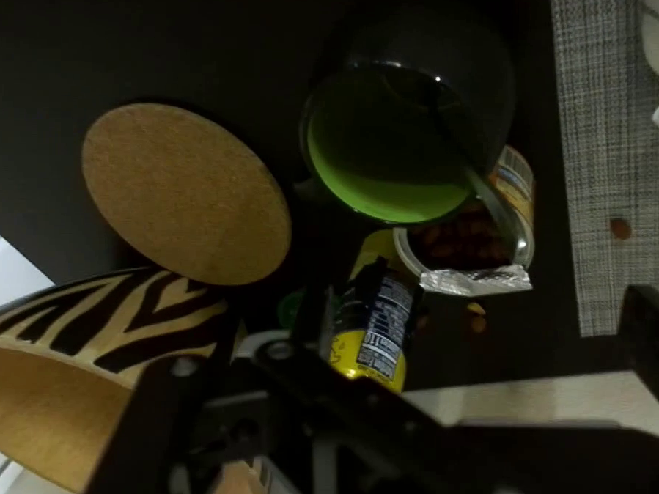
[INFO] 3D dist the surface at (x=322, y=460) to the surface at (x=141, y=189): 422 millimetres
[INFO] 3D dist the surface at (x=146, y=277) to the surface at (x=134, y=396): 429 millimetres
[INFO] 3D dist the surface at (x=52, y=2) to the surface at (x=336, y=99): 253 millimetres
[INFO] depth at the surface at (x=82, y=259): 593 millimetres
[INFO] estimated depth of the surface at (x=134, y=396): 103 millimetres
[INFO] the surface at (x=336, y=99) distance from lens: 261 millimetres
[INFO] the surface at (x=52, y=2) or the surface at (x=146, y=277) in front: the surface at (x=52, y=2)
